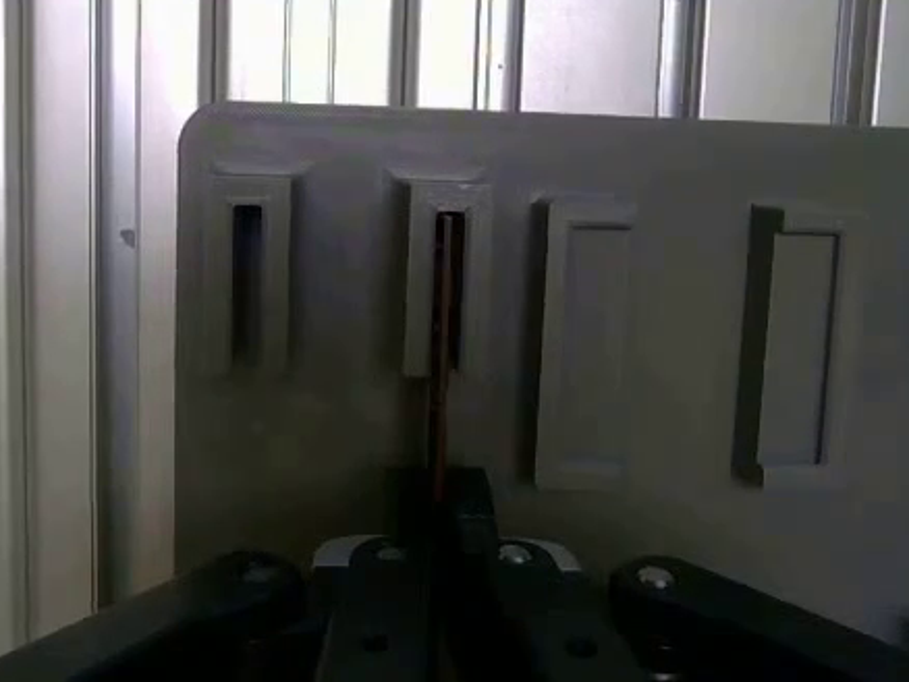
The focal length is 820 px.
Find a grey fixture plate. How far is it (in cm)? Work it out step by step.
Pixel: (700, 380)
Edge pixels: (597, 571), (616, 119)
Span in the image = √((616 − 597)² + (571 − 119)²) = 452 px
Real span ≈ 9.5 cm
Depth = focal length × real span ÷ span in the image = 820 × 9.5 ÷ 452 = 17.2 cm
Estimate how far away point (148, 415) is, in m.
0.173
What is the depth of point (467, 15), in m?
0.170
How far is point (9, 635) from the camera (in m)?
0.176
